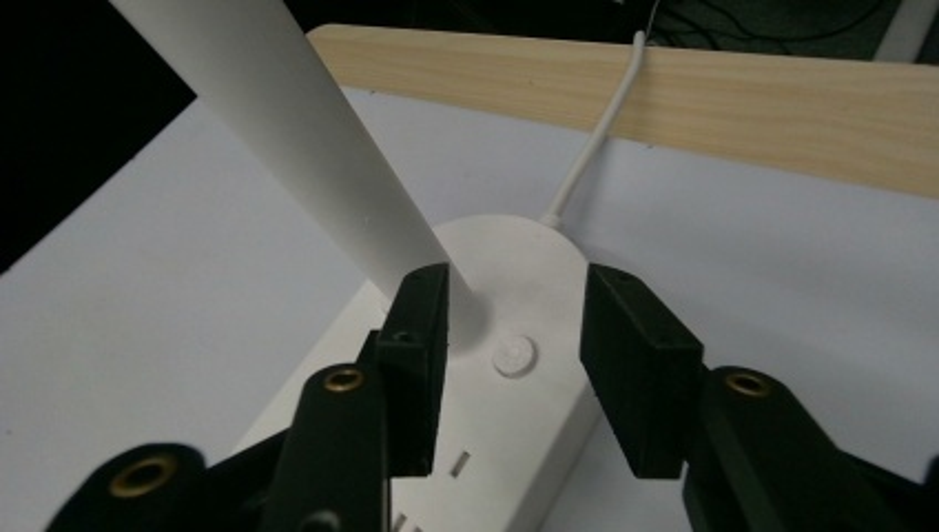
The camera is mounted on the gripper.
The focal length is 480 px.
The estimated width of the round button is 13 millimetres.
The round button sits 150 millimetres from the camera.
